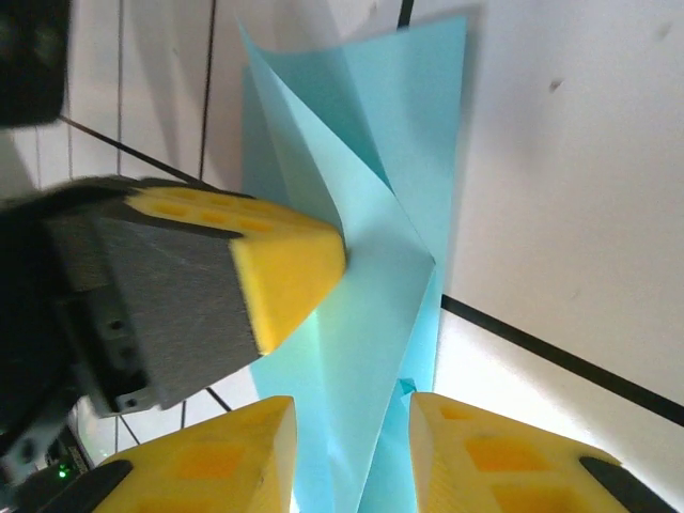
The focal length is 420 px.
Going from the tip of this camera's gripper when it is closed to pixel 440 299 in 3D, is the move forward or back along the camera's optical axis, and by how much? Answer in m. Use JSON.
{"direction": "forward", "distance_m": 0.022}

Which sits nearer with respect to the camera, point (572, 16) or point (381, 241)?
point (572, 16)

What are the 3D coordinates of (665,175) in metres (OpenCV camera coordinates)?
(0.061, -0.016, 0.079)

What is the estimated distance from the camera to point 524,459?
0.07 m

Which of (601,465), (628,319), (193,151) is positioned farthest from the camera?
(193,151)

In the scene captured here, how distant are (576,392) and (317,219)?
87mm

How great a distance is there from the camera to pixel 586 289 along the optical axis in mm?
91

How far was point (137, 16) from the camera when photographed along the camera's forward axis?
0.724ft

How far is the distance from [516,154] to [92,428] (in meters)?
0.43

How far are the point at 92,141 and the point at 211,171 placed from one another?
15.7 cm

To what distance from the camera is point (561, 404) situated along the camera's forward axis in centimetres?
9.7

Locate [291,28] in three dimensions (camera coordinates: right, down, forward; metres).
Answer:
(-0.017, -0.079, 0.143)

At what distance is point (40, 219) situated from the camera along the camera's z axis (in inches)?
4.20

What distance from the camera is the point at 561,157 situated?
9.1 centimetres

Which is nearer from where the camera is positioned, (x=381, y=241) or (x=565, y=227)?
(x=565, y=227)

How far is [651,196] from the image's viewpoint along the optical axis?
0.08m

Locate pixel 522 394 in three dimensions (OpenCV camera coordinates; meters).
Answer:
(0.044, 0.033, 0.103)

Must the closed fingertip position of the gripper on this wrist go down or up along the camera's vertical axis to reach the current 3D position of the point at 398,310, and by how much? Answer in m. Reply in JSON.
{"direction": "up", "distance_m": 0.020}

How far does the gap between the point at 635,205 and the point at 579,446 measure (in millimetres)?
48

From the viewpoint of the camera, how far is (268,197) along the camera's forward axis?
16.2cm

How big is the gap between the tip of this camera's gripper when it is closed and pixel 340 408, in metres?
0.06

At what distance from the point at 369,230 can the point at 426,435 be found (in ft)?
0.23

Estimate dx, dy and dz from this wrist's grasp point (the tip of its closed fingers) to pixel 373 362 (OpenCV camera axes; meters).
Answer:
(0.008, -0.002, 0.041)

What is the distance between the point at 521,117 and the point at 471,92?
1.4 cm

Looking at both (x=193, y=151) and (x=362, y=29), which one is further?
(x=193, y=151)

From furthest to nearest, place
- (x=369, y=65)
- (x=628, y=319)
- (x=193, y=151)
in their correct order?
(x=193, y=151) → (x=369, y=65) → (x=628, y=319)

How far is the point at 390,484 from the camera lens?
13.4 centimetres
